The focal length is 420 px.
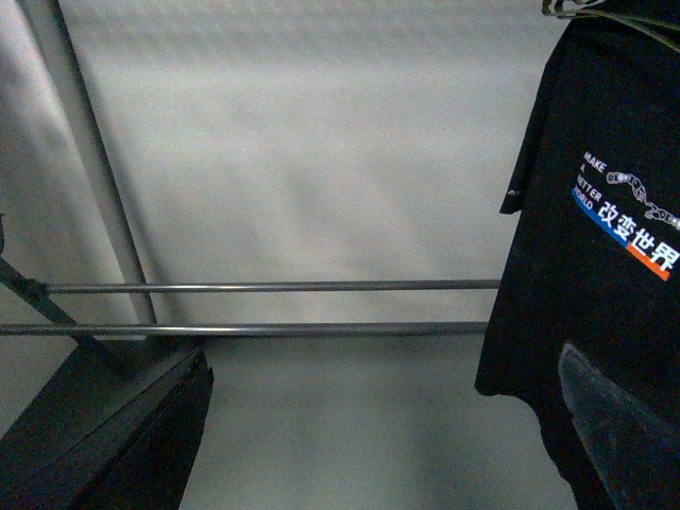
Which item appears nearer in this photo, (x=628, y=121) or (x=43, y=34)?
(x=628, y=121)

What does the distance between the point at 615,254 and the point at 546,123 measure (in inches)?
8.82

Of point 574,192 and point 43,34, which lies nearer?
point 574,192

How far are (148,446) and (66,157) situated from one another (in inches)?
57.85

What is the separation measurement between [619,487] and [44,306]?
1397mm

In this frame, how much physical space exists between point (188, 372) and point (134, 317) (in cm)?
164.2

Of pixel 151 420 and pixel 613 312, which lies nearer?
pixel 151 420

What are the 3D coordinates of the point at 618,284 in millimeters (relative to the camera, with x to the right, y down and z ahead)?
(388, 33, 584)

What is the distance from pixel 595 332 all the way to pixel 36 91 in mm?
1463

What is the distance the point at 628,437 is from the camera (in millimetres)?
78

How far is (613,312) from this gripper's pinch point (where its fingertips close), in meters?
0.630

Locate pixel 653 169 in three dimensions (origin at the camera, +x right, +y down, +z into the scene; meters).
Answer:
(0.387, -0.112, 0.517)

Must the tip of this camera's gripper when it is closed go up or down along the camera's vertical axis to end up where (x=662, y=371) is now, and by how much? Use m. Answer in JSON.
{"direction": "down", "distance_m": 0.115}

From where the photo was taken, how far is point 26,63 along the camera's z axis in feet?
3.701

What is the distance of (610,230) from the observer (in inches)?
23.32

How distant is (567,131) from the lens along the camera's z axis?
0.640 metres

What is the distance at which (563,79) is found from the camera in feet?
2.039

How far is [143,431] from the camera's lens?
0.238ft

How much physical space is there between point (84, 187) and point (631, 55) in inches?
55.29

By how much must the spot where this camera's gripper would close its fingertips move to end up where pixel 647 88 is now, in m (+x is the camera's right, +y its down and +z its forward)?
(0.371, -0.234, 0.417)

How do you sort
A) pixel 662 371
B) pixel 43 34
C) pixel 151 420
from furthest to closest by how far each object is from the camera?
pixel 43 34 → pixel 662 371 → pixel 151 420

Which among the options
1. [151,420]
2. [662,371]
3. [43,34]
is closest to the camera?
[151,420]

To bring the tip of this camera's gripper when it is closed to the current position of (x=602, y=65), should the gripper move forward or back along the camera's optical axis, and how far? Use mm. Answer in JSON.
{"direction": "forward", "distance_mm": 478}

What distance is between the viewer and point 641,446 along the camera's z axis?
0.249ft

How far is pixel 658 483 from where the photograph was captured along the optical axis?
0.073 meters

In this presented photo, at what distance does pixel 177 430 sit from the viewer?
0.272 ft

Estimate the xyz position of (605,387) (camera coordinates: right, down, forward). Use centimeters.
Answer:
(5.2, 2.5, 8.3)
